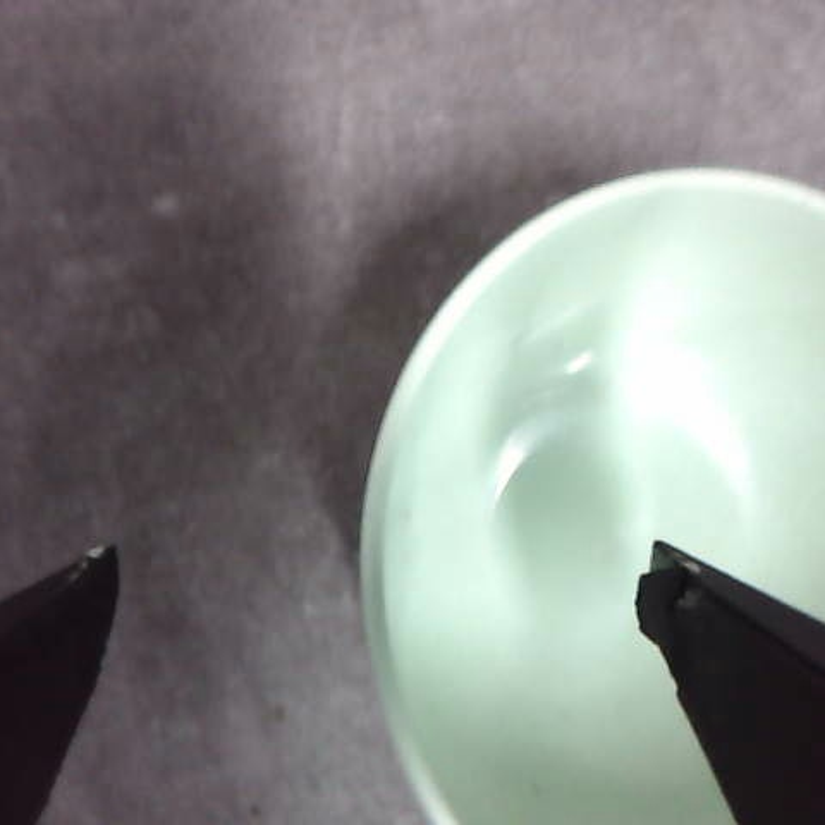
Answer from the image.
State the lateral offset of the green bowl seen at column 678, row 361 with respect to the gripper tips. I need it in cm. A rough figure will do. Return JSON. Use signs: + is left.
Answer:
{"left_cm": -7}
How far ahead of the fingertips, in the direction they point, is the green bowl? I need it in cm. A rough figure will do. Return JSON.
Answer:
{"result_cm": 7}
Would you say the end effector should go up or down, in its camera view, to point directly at the green bowl? Return JSON.
Answer:
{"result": "up"}
